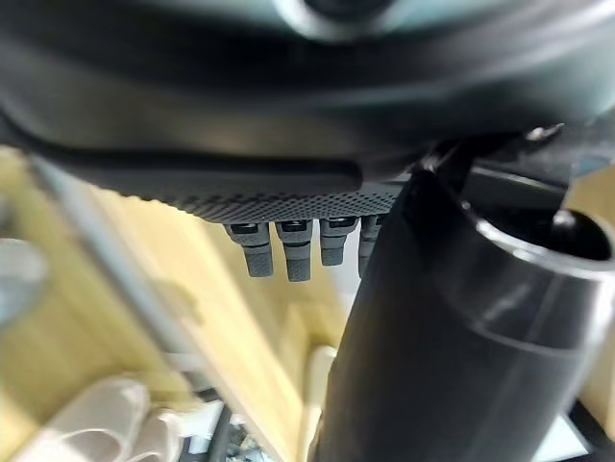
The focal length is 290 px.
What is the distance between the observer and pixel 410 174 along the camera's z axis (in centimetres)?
6.8

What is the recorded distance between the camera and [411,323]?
0.063 metres

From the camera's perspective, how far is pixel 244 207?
84mm

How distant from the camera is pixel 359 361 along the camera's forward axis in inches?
2.95

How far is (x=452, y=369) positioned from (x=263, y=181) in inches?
2.21

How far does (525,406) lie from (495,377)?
0.40 inches

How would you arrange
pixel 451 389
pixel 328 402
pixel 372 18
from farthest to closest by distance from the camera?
pixel 328 402, pixel 451 389, pixel 372 18

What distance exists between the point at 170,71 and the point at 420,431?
0.279ft

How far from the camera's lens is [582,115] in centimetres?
5.4

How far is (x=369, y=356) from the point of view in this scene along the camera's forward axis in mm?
72

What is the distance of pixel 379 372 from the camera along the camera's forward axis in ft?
0.231

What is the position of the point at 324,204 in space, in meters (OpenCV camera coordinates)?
(0.001, -0.011, 0.083)

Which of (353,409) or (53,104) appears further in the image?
(353,409)

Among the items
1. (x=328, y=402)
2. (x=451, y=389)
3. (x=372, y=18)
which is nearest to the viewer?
(x=372, y=18)

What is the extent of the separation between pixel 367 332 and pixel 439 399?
0.80 inches

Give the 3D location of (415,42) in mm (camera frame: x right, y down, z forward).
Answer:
(14, -29, 43)

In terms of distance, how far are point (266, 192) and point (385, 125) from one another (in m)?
0.031

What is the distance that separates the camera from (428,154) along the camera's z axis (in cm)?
6.2

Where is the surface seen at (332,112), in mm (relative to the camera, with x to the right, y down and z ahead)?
(2, -23, 51)

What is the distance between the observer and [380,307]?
0.225 feet

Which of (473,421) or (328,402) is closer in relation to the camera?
(473,421)
